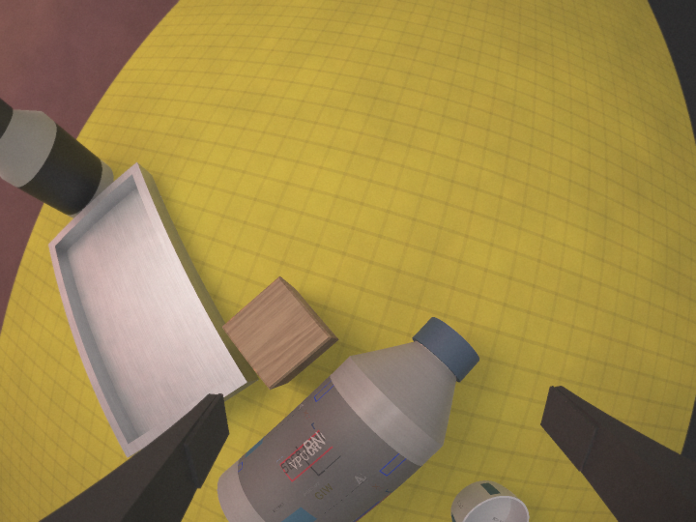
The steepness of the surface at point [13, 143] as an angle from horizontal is 62°.
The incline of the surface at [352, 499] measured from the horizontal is 27°.
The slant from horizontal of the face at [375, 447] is 6°.
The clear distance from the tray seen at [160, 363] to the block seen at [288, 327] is 0.01 meters.
